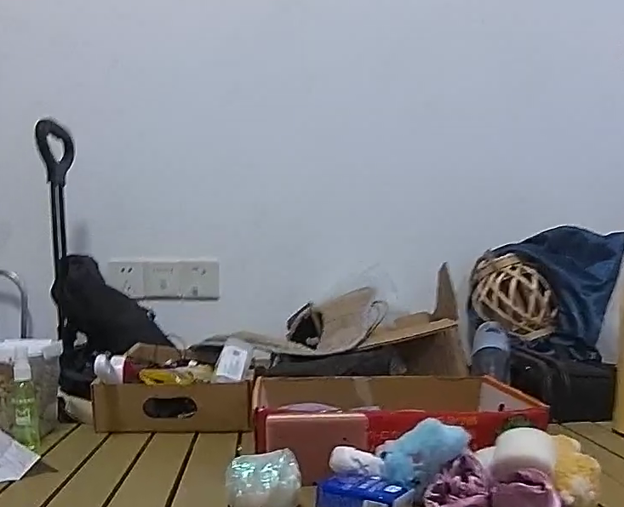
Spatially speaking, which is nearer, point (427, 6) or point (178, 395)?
point (178, 395)

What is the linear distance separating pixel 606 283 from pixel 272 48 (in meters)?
0.91

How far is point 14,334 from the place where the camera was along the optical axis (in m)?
1.36

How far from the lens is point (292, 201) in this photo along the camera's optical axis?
1.43 meters

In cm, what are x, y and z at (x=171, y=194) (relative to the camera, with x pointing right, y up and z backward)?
(-31.2, 13.7, -140.9)

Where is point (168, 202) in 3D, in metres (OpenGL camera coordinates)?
(-0.318, 0.120, -1.408)

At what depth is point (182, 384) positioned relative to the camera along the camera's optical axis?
0.81 meters

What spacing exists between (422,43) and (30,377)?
46.24 inches

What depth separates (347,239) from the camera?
1434 millimetres

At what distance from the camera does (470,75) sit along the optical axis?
58.10 inches

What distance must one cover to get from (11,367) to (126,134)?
2.679 ft

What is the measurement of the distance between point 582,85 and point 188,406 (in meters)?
1.28

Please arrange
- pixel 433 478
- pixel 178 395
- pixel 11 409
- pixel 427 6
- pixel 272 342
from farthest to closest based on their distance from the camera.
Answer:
1. pixel 427 6
2. pixel 272 342
3. pixel 178 395
4. pixel 11 409
5. pixel 433 478

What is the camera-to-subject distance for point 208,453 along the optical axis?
0.70m

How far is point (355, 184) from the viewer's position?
4.729 ft

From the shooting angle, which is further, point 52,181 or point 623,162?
point 623,162

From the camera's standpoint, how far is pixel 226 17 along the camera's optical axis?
4.708 feet

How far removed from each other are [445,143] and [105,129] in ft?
2.56

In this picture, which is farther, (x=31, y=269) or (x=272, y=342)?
(x=31, y=269)

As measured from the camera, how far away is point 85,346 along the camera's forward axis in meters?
1.14

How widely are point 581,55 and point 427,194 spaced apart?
58.9 cm

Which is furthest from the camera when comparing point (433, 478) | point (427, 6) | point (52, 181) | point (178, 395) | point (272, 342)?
point (427, 6)

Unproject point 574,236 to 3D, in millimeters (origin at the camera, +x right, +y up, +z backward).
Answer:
(568, 52, -1306)
